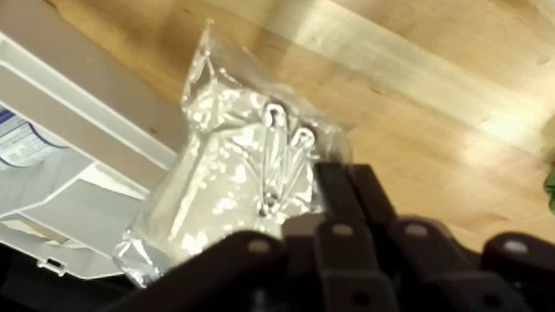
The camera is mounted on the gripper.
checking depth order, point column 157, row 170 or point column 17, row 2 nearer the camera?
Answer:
Point column 17, row 2
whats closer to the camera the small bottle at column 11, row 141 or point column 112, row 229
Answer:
The small bottle at column 11, row 141
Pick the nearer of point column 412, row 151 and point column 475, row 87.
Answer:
Point column 475, row 87
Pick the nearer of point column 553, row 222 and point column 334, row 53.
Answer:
Point column 334, row 53
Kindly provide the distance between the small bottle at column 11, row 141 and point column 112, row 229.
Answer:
0.075m
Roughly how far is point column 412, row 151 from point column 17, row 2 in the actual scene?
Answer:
0.187m
